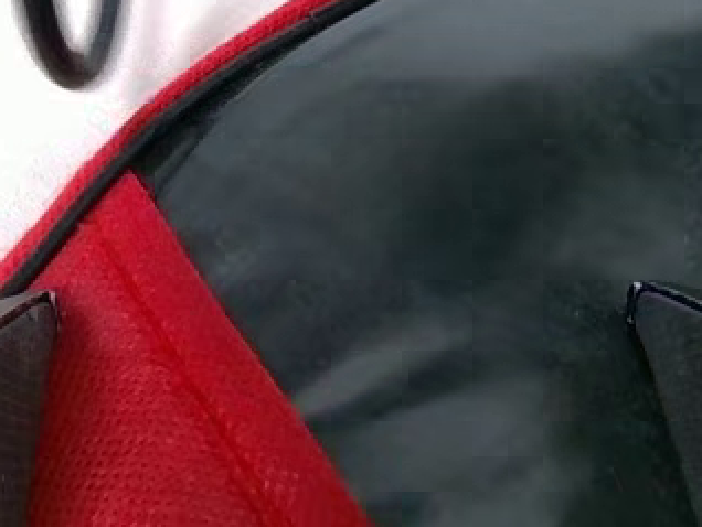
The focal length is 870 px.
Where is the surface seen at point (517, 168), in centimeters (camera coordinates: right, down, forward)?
(2.2, -1.3, 11.9)

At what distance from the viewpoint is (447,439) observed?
0.323ft

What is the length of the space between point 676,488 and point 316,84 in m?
0.068

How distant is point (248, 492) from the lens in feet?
0.309

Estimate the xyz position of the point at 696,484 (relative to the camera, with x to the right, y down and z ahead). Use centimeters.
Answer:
(3.4, 2.2, 9.1)

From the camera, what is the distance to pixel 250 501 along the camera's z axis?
94 millimetres

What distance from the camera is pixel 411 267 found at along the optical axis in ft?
0.362

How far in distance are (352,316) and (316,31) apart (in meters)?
0.046

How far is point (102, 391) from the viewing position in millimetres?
96

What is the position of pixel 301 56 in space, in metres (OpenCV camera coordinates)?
(-0.007, -0.030, 0.125)

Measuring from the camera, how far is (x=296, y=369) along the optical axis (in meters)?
0.101

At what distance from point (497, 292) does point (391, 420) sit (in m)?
0.022

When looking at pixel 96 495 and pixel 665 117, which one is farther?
pixel 665 117

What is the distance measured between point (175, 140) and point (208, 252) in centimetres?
1.8

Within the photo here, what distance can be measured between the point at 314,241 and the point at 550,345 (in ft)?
0.102

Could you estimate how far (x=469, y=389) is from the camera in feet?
0.335

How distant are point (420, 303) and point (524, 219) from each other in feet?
0.061

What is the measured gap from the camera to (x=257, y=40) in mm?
125

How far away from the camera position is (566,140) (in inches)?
4.78
